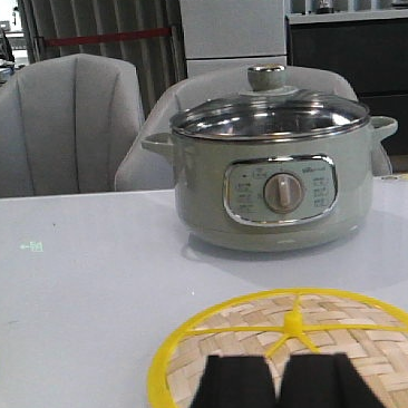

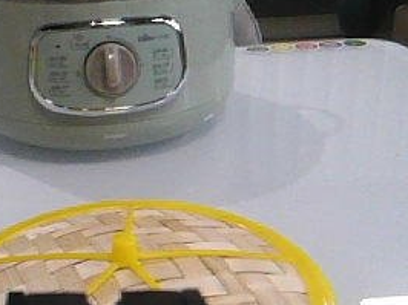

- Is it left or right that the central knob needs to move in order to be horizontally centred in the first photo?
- Left.
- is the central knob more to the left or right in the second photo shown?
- Left.
